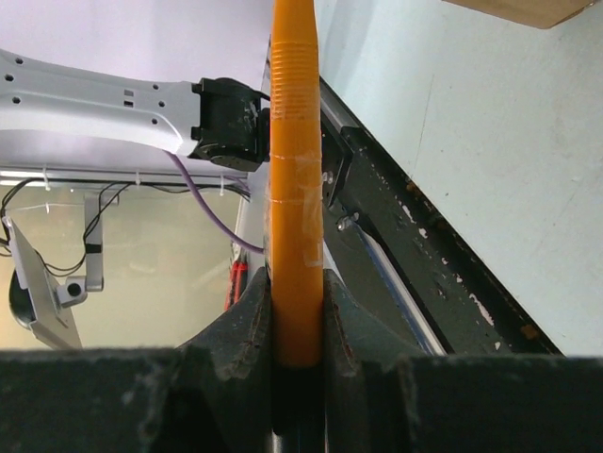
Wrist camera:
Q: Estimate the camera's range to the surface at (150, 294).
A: Estimated at 121.3 cm.
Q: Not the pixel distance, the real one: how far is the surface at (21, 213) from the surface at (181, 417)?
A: About 90.4 cm.
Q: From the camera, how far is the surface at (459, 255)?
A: Depth: 26.7 cm.
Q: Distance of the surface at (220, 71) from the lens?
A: I'd say 72.4 cm.
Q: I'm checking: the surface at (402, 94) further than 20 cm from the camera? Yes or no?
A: yes
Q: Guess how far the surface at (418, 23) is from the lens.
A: Somewhere near 30.8 cm.
